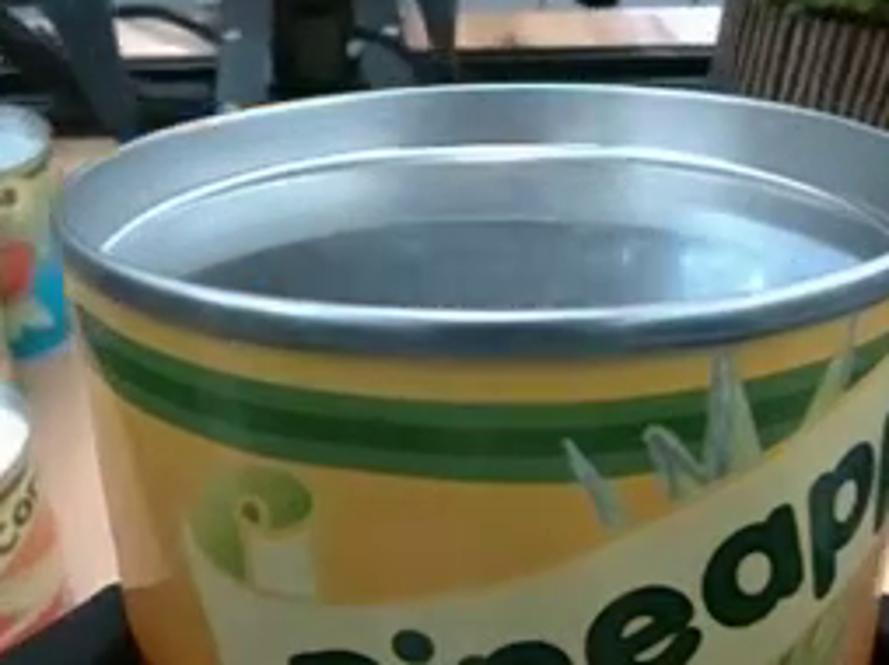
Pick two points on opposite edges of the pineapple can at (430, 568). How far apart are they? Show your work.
Actual size ≈ 5.5 cm
Edge pixels: (120, 568), (880, 568)
Size in the image = 880 − 120 = 760 px
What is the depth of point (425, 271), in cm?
10.4
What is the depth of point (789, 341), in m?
0.065
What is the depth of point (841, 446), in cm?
7.1
